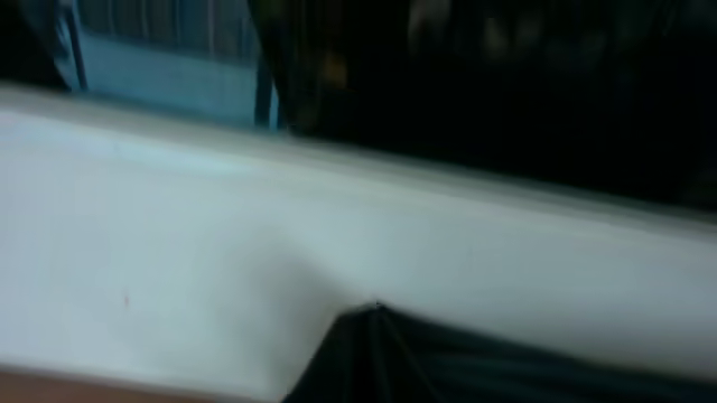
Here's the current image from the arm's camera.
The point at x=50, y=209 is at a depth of 38 cm.
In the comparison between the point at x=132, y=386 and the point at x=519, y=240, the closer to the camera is the point at x=519, y=240.
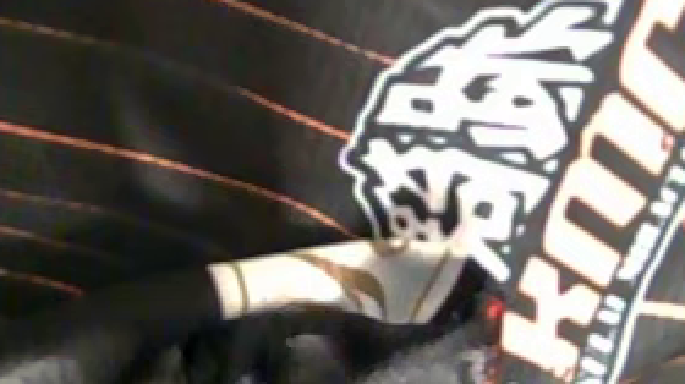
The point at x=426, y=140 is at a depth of 11 cm.
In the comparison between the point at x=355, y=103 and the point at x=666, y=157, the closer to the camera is the point at x=355, y=103.
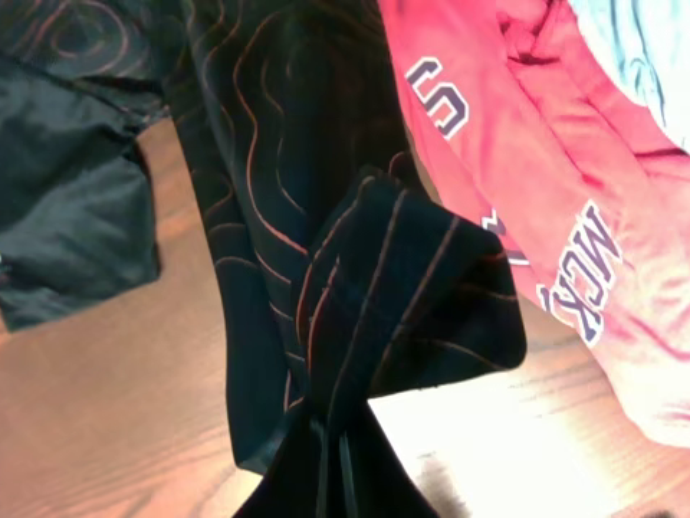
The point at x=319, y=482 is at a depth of 7 cm.
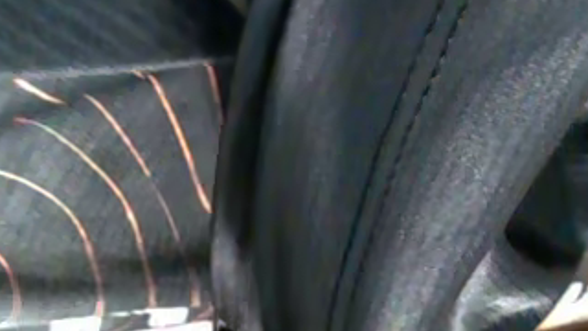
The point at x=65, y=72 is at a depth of 8 cm.
